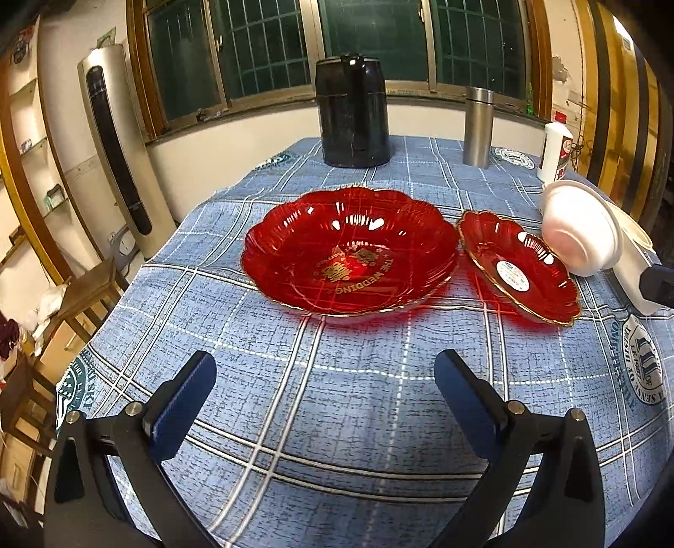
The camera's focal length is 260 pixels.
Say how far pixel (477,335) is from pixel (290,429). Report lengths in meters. roughly 0.16 meters
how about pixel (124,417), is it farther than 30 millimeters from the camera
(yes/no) yes
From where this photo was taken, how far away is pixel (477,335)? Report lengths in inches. Around 7 inches.
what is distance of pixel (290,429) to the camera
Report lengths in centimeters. That's 15 centimeters.
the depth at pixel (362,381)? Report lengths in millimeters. It's about 172 millimeters away.
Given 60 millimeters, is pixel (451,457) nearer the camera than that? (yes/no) no
